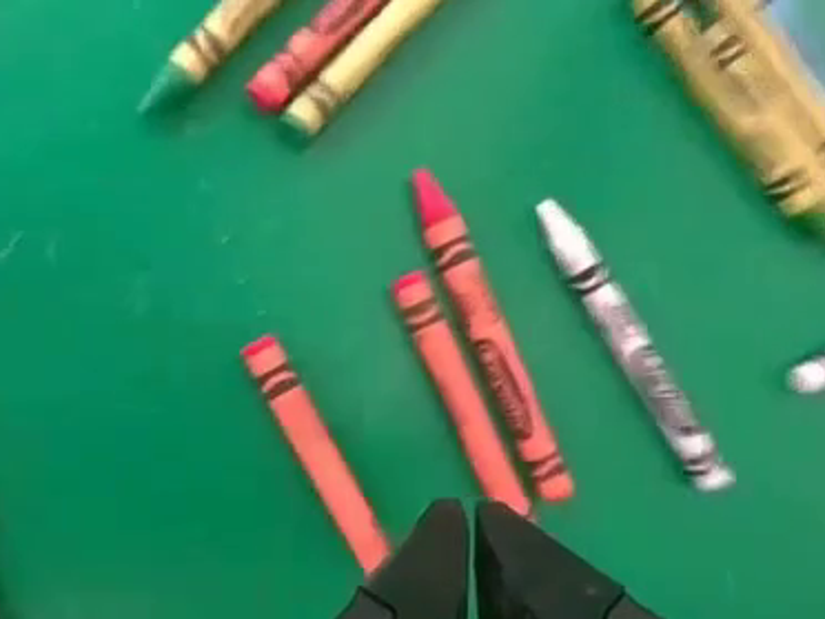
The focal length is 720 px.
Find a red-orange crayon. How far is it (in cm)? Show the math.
Pixel: (446, 231)
Edges: (419, 172), (557, 499)
Span in pixels = sqrt((557 - 419)^2 + (499 - 172)^2) = 355 px
Actual span ≈ 9.2 cm
Distance from the camera = focal length * actual span / span in pixels = 720 * 9.2 / 355 = 18.7 cm
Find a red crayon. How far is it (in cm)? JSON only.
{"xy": [289, 65], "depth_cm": 17.0}
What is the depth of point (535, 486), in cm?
19.3
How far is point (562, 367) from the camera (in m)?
0.195
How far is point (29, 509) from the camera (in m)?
0.165
